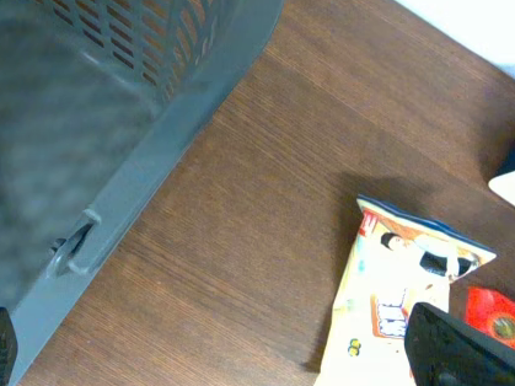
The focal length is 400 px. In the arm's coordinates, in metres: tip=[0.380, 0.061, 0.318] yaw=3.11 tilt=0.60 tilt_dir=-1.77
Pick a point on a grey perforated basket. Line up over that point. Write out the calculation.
Grey perforated basket: pixel (28, 81)
Spot straight below the gripper: (179, 260)
Offset right in the image ≈ -0.153 m
Offset up in the image ≈ 0.174 m
Image right, in the arm's axes = (cos(yaw), sin(yaw)) = (cos(3.11), sin(3.11)) = (-1.000, 0.032)
Image up, in the arm's axes = (-sin(yaw), cos(yaw)) = (-0.032, -1.000)
Move = offset right × image right + offset up × image up = -0.153 × (-1.000, 0.032) + 0.174 × (-0.032, -1.000) = (0.147, -0.179) m
Target = tip + move = (0.380, 0.061) + (0.147, -0.179) = (0.527, -0.118) m
Length of the move = √(0.147² + (-0.179)²) = 0.232 m
Already lined up (within 0.02 m)? 0.232 ≥ 0.02, so no
